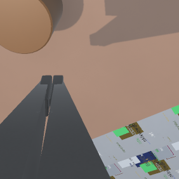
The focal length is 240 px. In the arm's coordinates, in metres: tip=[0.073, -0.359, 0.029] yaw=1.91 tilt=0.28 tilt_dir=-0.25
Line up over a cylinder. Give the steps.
Cylinder: pixel (24, 15)
Spot straight below the gripper: (67, 41)
Error right in the picture ≈ -0.021 m
Error up in the picture ≈ 0.038 m
Picture right, in the arm's axes = (cos(yaw), sin(yaw)) = (cos(1.91), sin(1.91)) = (-0.333, 0.943)
Picture up, in the arm's axes = (-sin(yaw), cos(yaw)) = (-0.943, -0.333)
Move = error right × picture right + error up × picture up = -0.021 × (-0.333, 0.943) + 0.038 × (-0.943, -0.333) = (-0.029, -0.032) m
Target = tip + move = (0.073, -0.359) + (-0.029, -0.032) = (0.044, -0.391) m
Distance to move = √((-0.029)² + (-0.032)²) = 0.043 m
Lined up before the move (within 0.02 m)? 0.043 ≥ 0.02, so no
